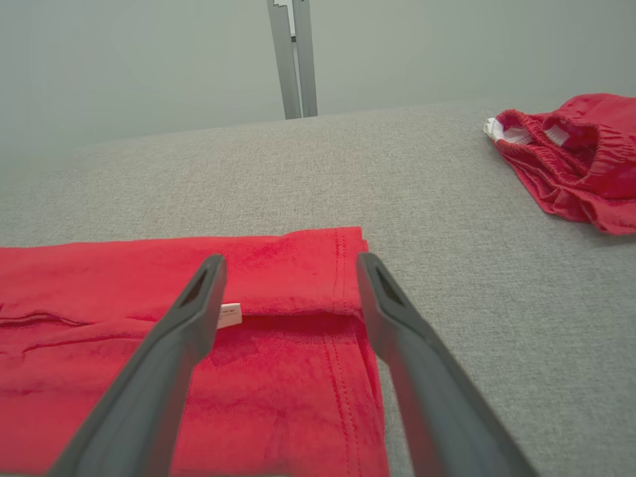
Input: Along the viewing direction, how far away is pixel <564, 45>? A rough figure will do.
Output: 67 centimeters
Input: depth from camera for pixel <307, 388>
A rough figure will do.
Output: 17 centimeters
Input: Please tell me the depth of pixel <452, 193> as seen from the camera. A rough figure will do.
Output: 28 centimeters
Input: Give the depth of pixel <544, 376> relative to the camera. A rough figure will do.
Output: 18 centimeters
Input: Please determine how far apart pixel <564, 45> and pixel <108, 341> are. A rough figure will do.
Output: 89 centimeters
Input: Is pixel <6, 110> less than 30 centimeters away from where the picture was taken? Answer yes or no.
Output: no
